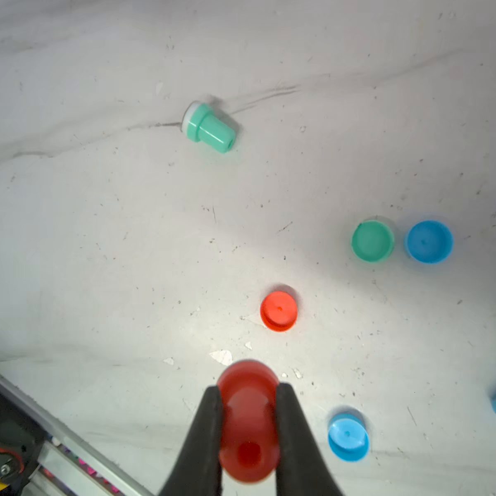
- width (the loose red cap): 2.8 centimeters.
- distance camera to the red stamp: 7.5 centimeters.
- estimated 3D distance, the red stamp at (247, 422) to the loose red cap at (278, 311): 13.0 centimeters.
